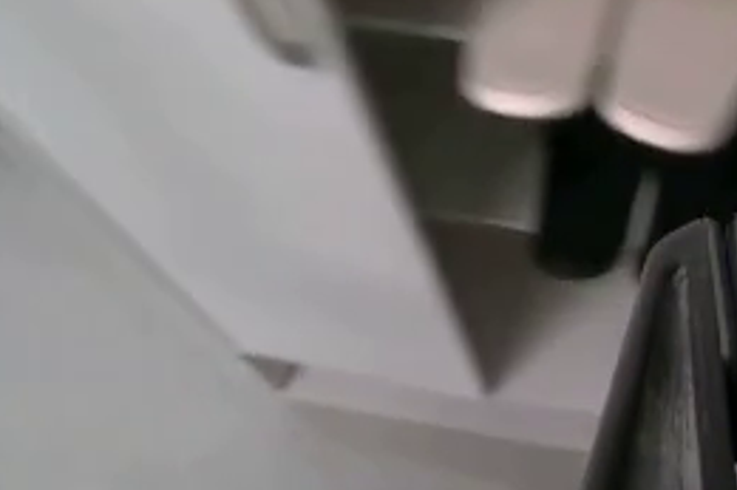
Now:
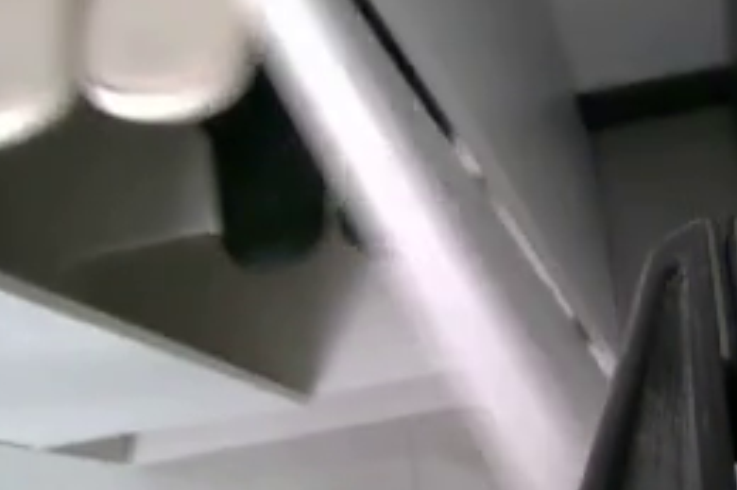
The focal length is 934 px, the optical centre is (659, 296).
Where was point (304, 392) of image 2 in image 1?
[489, 389]
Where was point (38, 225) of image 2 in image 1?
hidden
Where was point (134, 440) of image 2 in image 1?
[298, 371]
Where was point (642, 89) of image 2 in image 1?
out of view
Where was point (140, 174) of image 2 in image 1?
[475, 163]
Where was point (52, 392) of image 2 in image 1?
[322, 310]
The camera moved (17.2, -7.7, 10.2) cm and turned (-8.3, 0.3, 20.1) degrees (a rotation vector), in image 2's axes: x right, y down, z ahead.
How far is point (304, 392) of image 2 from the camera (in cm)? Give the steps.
Match in image 1: (489, 389)
Lens distortion: small
Corrected for the turn = (489, 389) rotated by (8.3, -0.3, -20.1) degrees = (504, 309)
Disparity in x = 504 - 304 = 200 px
Pixels from centre = 504 - 659 = -155 px
Depth = (focal length · move right - pixels from centre · move ahead) / disparity = (934 · 17.2 - (-155) · 10.2) / 200 = (16064.8 - (-1581)) / 200 = 17645.8 / 200 = 88.2 cm
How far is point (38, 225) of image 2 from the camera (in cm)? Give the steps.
Match in image 1: hidden, so can't triangulate
Depth ≈ 69.1 cm
